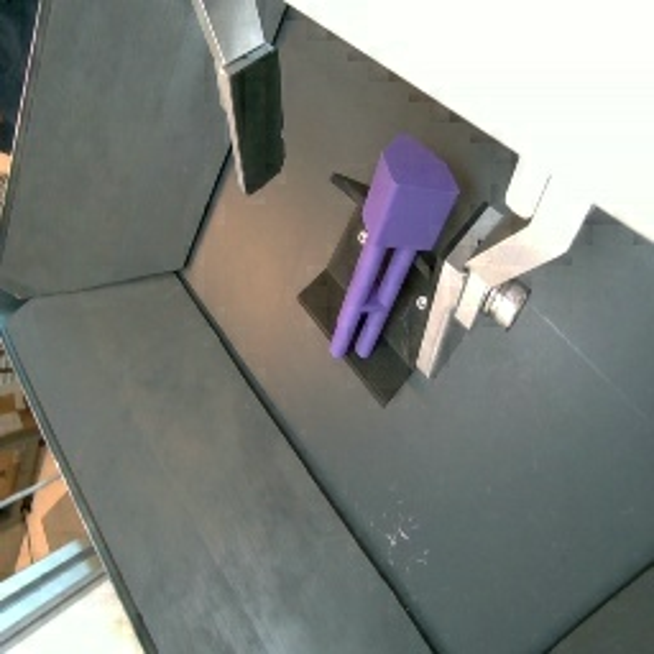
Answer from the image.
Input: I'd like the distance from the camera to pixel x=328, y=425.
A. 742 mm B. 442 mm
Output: B
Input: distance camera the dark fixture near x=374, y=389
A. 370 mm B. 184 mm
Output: A
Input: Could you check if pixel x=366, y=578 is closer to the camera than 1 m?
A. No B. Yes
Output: B
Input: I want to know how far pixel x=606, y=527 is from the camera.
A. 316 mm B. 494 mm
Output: A
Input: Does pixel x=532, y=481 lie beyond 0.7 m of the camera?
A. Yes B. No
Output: B
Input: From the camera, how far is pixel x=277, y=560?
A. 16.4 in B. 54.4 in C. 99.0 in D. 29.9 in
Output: A
